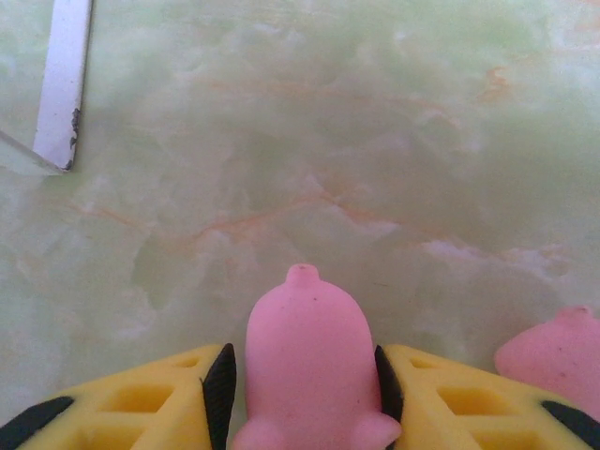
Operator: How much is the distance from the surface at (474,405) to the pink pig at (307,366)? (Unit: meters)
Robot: 0.033
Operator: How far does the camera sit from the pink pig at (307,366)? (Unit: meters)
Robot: 0.074
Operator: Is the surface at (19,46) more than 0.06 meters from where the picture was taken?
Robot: yep
